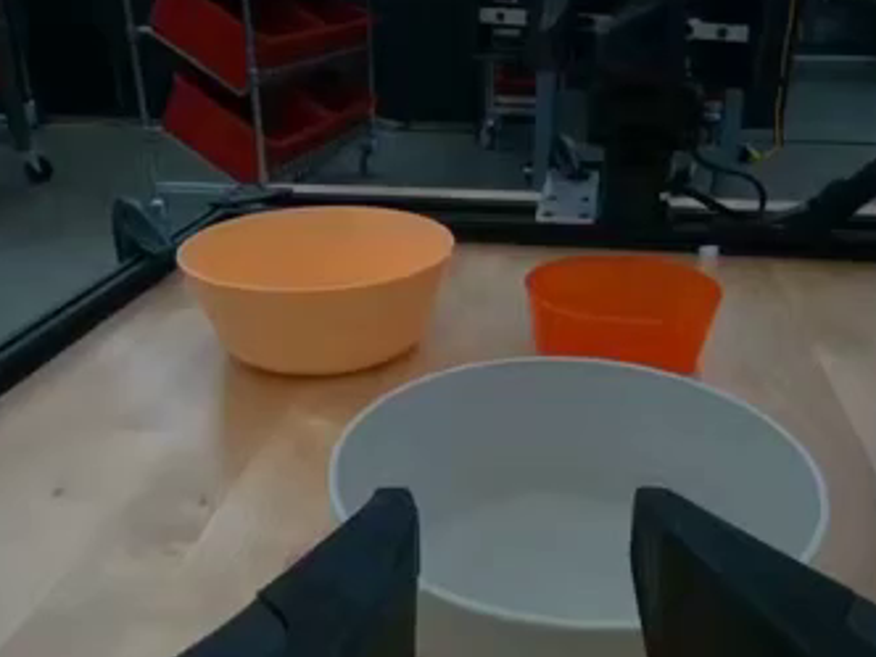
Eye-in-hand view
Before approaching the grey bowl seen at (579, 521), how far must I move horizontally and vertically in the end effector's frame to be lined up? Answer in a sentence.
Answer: It's 1.6 inches right and 5.0 inches down in the gripper's frame.
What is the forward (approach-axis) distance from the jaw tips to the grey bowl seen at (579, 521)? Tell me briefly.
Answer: Still 9.0 inches.
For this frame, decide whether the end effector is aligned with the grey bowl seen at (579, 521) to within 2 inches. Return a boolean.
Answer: false
